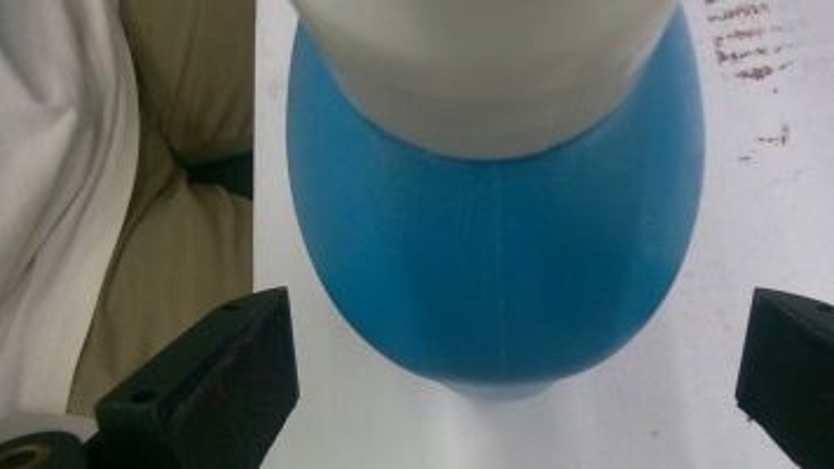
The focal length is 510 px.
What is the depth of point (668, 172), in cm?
5.3
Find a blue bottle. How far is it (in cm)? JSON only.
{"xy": [500, 235], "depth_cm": 4.9}
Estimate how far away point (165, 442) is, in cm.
6.0
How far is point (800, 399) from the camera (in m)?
0.08
